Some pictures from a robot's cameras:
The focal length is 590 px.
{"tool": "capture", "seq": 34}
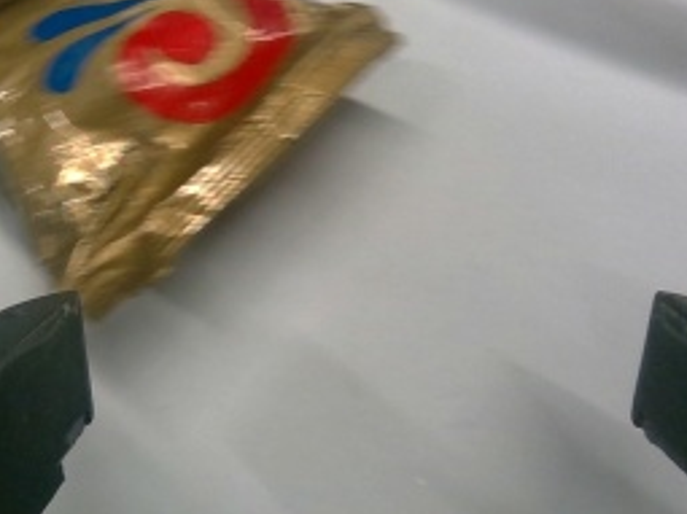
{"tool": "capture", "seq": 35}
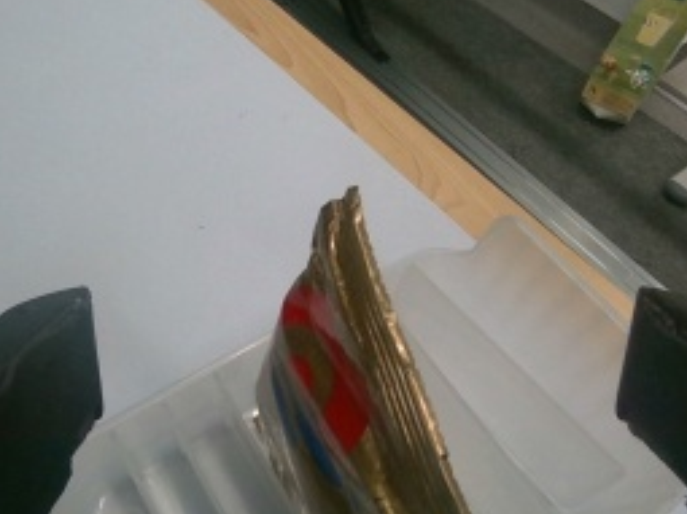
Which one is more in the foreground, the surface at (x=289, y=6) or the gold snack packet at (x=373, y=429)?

The gold snack packet at (x=373, y=429).

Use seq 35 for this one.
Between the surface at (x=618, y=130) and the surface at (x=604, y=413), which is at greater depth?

The surface at (x=618, y=130).

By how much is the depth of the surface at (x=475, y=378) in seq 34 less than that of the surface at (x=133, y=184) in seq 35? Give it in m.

0.242 meters.

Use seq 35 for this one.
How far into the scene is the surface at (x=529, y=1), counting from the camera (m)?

1.611 meters.

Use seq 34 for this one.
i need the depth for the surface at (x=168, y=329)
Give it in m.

0.131 meters.

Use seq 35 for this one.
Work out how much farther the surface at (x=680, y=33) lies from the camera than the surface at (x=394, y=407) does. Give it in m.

1.183 meters.

